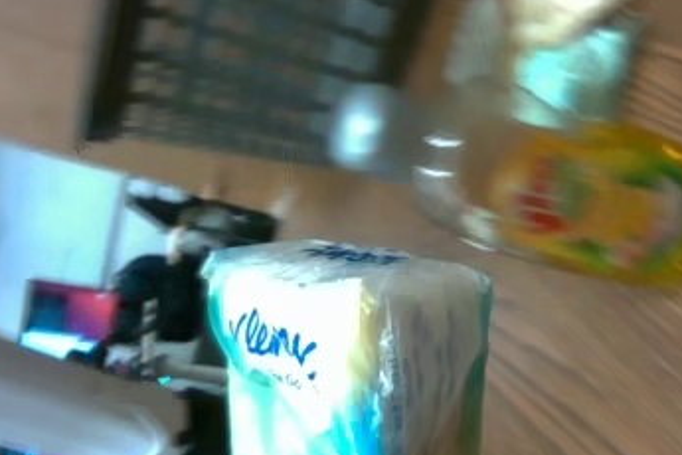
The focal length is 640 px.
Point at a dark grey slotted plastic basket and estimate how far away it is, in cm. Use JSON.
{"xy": [257, 18], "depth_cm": 54.6}
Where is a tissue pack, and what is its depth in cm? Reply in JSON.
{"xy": [350, 325], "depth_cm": 9.5}
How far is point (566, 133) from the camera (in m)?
0.231
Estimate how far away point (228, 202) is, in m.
1.019
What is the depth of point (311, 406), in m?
0.105
